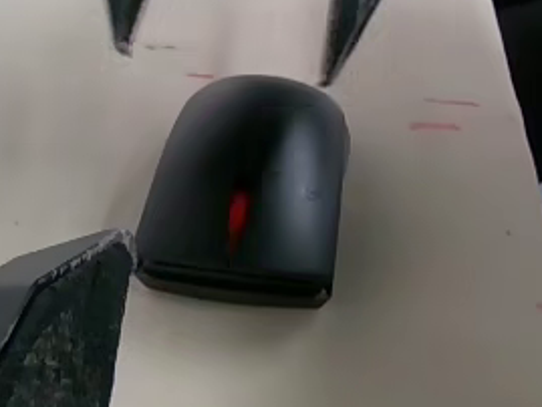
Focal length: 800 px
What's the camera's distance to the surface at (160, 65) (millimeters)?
The surface at (160, 65) appears at a camera distance of 330 mm.

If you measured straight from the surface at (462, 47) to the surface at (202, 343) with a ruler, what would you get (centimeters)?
The real-world distance between the surface at (462, 47) and the surface at (202, 343) is approximately 20.7 cm.

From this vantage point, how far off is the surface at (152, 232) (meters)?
The z-distance from the camera to the surface at (152, 232) is 0.230 m.

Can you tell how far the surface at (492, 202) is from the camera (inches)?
The range from the camera to the surface at (492, 202) is 10.8 in.

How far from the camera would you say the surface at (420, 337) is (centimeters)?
Along the camera's viewing axis, the surface at (420, 337) is 22.6 cm out.

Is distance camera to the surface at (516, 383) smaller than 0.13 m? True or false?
false

